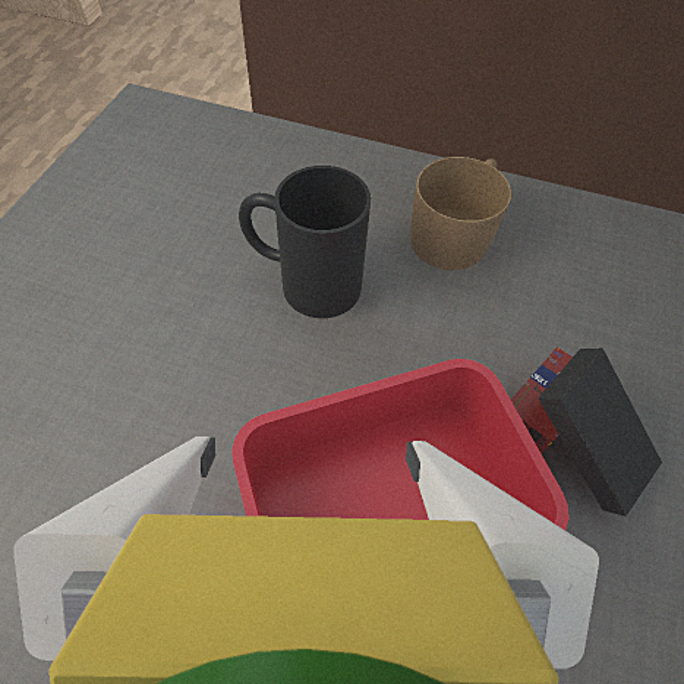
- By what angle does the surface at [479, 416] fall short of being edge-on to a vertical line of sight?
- around 0 deg
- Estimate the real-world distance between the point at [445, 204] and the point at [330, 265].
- around 17.2 cm
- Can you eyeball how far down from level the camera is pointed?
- around 58 deg
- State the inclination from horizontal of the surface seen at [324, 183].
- around 90 deg
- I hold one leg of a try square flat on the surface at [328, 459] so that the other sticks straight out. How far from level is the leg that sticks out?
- around 90 deg
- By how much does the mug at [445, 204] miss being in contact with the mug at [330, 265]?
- around 5.5 cm
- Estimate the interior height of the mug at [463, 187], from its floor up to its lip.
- around 5.5 cm
